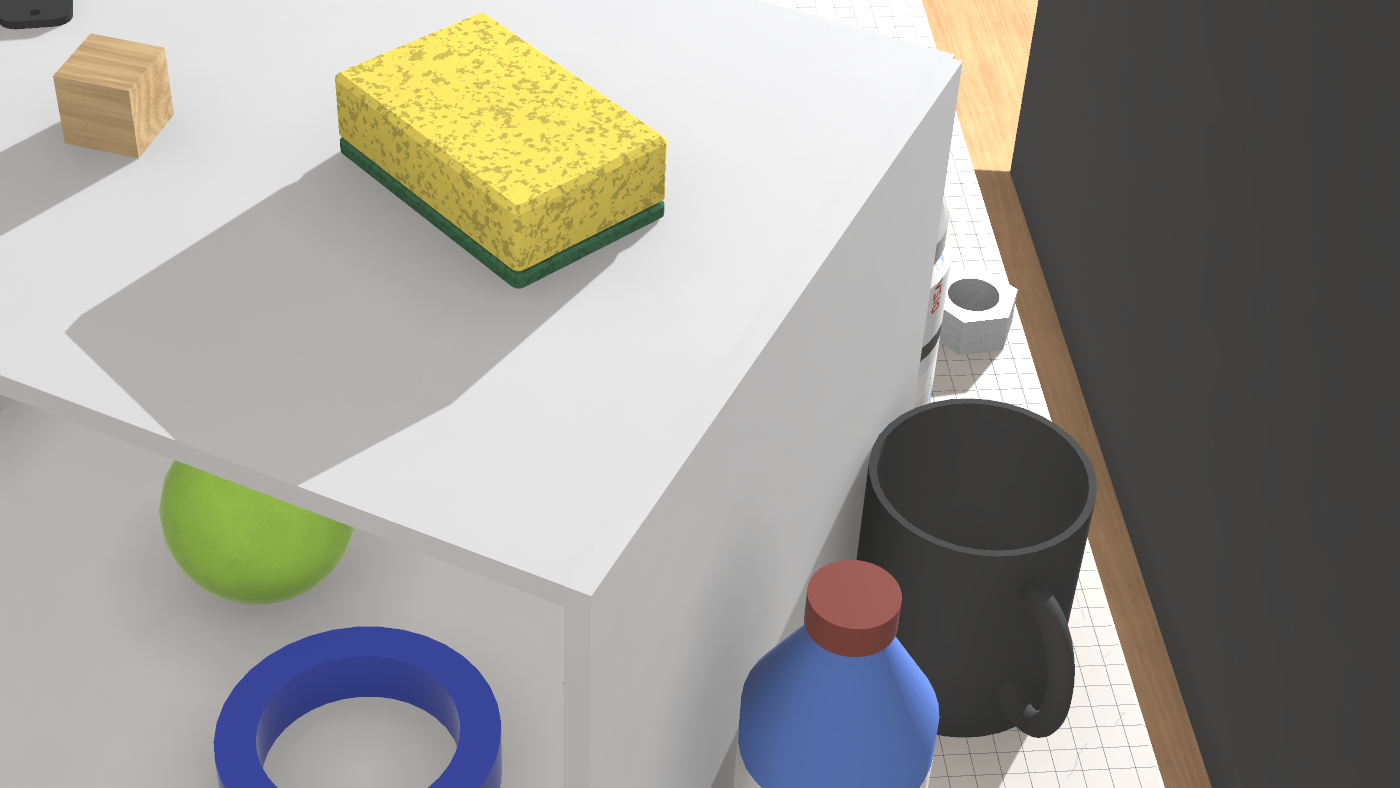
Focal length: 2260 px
### Camera distance of the nut near x=977, y=311? [centimetres]
107.1 centimetres

### How far does the cube near x=114, y=95 lie from the point of view of this shot? [centimetres]
73.7 centimetres

### Estimate depth: point x=900, y=773. [centimetres]
72.9 centimetres

### The bottle near x=839, y=694 and point x=193, y=743: how much farther off is the second one? [centimetres]
15.5 centimetres

### Compute the depth of the sponge near x=501, y=148 in camera coordinates. [centimetres]
71.0 centimetres

### Find the depth of point x=713, y=433. [centimetres]
67.1 centimetres

### Please tell me the depth of point x=997, y=110 as seen from the camera. [centimetres]
240.0 centimetres

### Can you tell how far point x=846, y=302 is from the camera? [centimetres]
76.9 centimetres

